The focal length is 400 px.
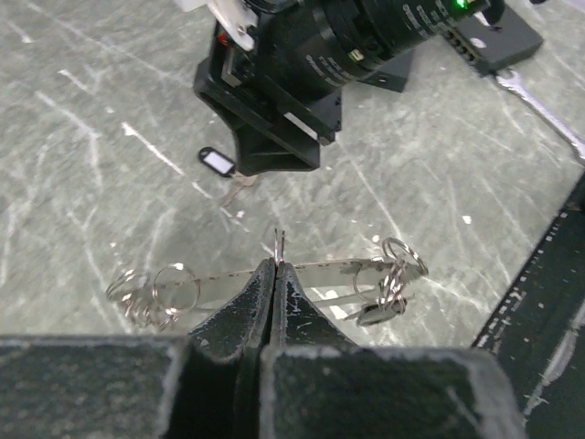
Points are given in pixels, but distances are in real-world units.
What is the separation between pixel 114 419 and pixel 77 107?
1.645 ft

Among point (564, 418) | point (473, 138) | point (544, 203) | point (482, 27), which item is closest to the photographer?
point (564, 418)

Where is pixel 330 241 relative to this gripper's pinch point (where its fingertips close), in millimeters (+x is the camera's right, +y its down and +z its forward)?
(44, 5, 255)

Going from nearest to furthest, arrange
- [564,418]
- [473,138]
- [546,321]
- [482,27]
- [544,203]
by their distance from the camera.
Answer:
1. [564,418]
2. [546,321]
3. [544,203]
4. [473,138]
5. [482,27]

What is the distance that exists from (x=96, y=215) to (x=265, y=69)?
271mm

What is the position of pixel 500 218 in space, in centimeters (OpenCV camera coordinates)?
(22.9, -0.1, 43.0)

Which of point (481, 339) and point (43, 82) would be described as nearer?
point (481, 339)

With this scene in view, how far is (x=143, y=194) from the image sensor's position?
412mm

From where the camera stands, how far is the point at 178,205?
40.9 centimetres

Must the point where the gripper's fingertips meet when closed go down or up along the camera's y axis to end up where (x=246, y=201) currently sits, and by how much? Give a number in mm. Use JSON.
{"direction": "up", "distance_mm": 37}

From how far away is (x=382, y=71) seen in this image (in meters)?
0.47

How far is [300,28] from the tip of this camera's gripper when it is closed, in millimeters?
134

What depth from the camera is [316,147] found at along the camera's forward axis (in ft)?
0.90

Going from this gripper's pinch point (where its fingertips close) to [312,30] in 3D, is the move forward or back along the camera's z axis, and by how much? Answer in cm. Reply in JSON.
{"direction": "forward", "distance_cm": 5.5}

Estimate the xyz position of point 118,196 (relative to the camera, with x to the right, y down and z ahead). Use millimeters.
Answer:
(-180, -24, 409)

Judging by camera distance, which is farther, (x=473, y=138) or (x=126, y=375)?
(x=473, y=138)

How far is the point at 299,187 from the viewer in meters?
0.43

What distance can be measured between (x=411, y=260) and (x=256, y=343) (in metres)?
0.35

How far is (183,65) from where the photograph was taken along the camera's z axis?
487 millimetres

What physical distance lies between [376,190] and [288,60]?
241 millimetres

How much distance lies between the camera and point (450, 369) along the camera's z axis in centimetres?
3.2

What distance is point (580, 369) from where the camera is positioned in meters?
0.36

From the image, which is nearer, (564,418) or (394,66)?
(564,418)

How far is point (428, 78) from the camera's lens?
0.51 m

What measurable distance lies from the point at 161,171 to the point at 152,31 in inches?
8.28

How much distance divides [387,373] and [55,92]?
0.54 meters

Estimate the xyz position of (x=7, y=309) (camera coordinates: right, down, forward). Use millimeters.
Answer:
(-258, 82, 355)
